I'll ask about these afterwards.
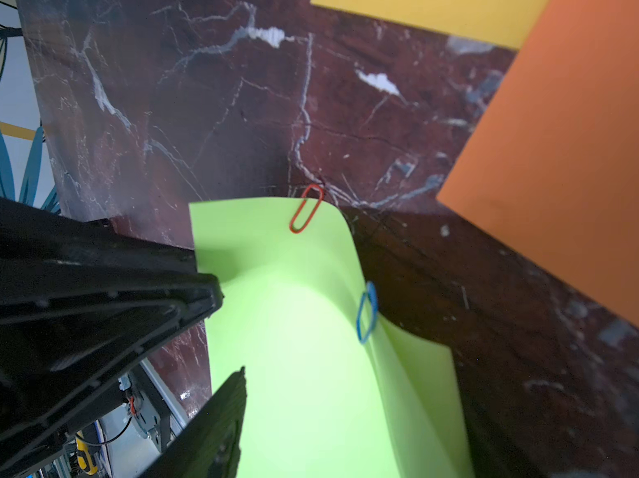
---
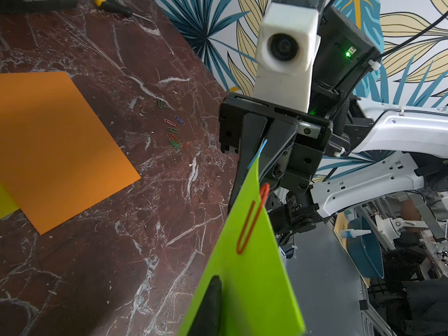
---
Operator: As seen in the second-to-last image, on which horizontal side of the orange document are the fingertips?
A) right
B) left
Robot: B
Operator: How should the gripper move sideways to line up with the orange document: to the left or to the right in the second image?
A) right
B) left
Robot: B
